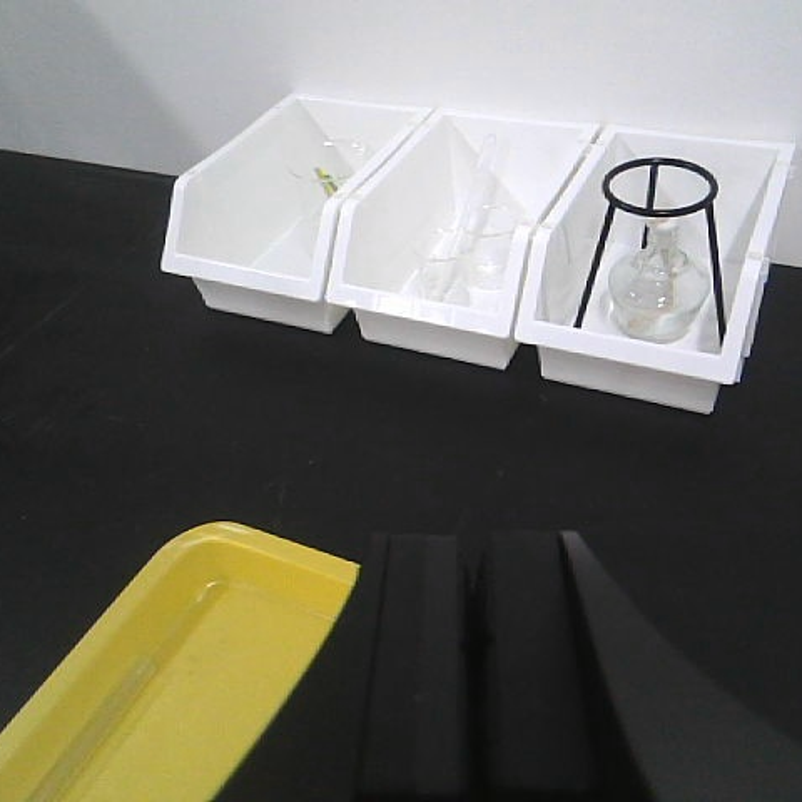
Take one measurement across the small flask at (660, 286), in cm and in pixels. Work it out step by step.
Real size ≈ 7.5 cm
Endpoints: (625, 255), (694, 316)
Size in pixels = √((694 - 625)² + (316 - 255)²) = 92 px
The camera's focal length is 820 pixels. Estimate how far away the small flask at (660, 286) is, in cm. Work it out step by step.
Distance = focal length × real size / size in pixels = 820 × 7.5 / 92 = 66.8 cm
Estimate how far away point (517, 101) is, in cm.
73.5
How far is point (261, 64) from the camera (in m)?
0.814
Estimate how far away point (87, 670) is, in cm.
44.8
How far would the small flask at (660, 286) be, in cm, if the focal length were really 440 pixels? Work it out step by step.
Distance = focal length × real size / size in pixels = 440 × 7.5 / 92 = 35.9 cm
